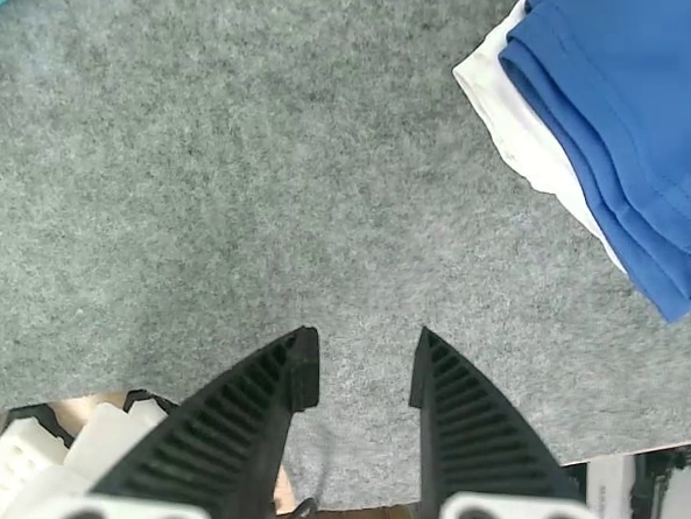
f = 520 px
**What's the camera depth reading for the spot at (1, 13)? In millimeters, please.**
203

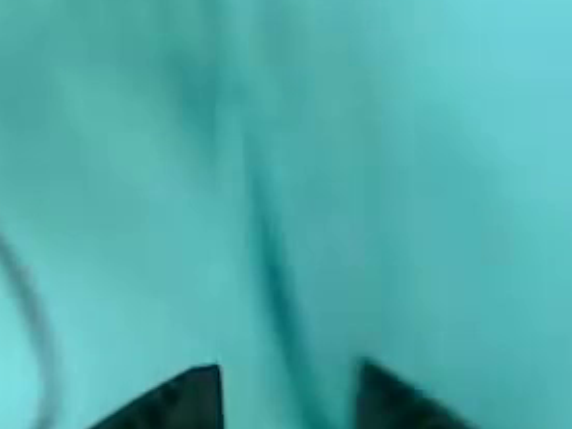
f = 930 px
**What's the camera depth reading for the spot at (83, 270)? In millimeters, please.**
163

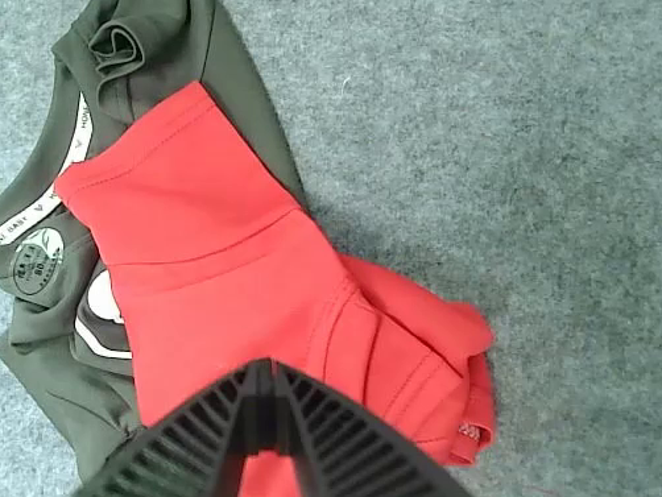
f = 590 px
**What's the camera depth reading for the spot at (85, 74)? In millimeters, please.**
318

